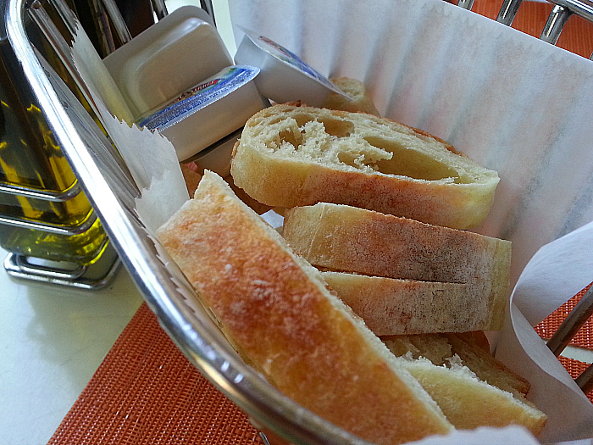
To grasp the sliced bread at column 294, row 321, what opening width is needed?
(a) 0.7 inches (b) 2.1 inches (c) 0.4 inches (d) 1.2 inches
(d)
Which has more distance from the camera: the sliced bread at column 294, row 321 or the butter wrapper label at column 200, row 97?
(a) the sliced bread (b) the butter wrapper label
(b)
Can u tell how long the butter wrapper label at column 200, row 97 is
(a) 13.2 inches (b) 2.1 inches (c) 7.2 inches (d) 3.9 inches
(b)
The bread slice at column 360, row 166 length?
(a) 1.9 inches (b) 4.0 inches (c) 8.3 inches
(b)
